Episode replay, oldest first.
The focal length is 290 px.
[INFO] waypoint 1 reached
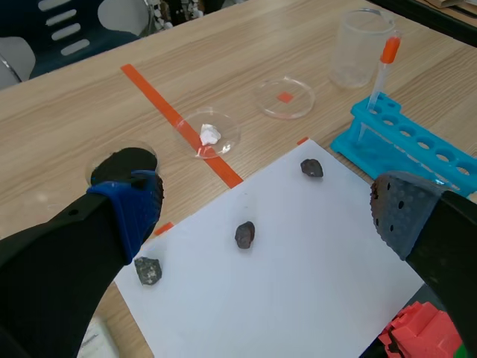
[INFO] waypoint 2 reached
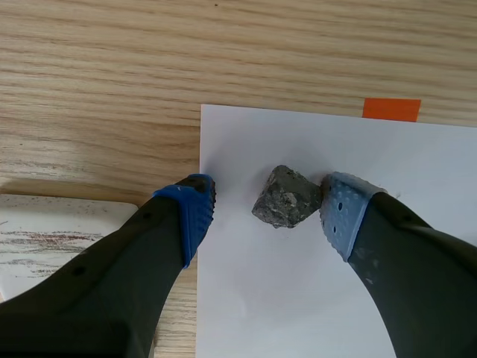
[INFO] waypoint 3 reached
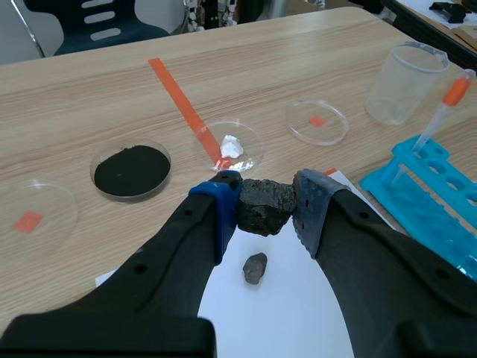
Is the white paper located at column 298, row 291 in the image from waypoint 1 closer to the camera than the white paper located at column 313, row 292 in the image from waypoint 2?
no

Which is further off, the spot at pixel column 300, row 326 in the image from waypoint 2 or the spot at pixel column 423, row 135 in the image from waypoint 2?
spot at pixel column 300, row 326 in the image from waypoint 2

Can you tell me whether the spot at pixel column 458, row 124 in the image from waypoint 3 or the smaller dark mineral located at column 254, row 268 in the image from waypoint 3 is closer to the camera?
smaller dark mineral located at column 254, row 268 in the image from waypoint 3

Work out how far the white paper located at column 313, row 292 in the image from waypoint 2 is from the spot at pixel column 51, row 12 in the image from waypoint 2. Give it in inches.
6

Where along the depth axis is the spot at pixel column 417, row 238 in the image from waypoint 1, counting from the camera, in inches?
4

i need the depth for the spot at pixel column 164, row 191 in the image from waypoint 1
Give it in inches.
14

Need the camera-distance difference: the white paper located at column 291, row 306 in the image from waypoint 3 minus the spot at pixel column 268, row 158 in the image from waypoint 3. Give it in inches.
-4

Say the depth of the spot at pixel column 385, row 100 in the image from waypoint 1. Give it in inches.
13

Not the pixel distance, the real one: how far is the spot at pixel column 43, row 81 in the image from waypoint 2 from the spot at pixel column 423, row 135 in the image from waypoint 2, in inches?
5

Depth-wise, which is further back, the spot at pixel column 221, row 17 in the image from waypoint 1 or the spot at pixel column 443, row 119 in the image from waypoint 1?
spot at pixel column 221, row 17 in the image from waypoint 1

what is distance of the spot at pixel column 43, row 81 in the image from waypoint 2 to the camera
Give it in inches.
4

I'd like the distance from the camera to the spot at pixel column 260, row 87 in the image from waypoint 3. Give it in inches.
18

